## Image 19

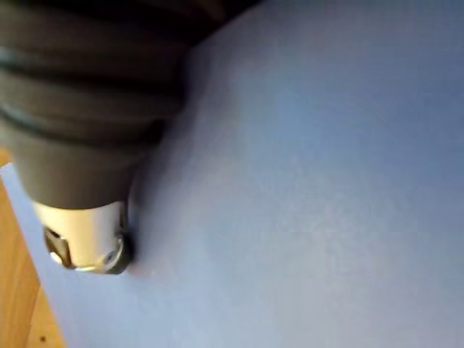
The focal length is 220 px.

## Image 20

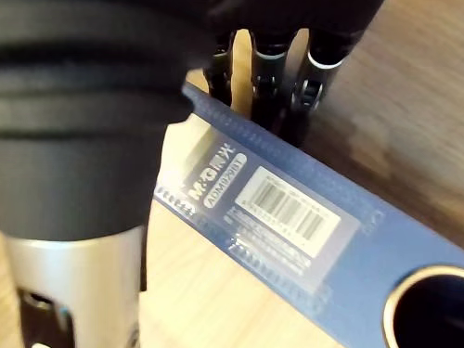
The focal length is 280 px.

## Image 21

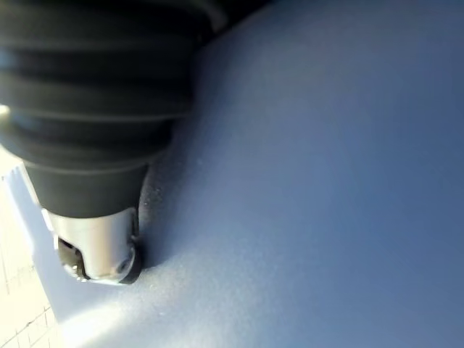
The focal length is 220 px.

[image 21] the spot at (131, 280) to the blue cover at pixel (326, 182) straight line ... 10.4 cm
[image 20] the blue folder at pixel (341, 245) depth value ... 11.7 cm
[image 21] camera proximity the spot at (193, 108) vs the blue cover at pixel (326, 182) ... The blue cover at pixel (326, 182)
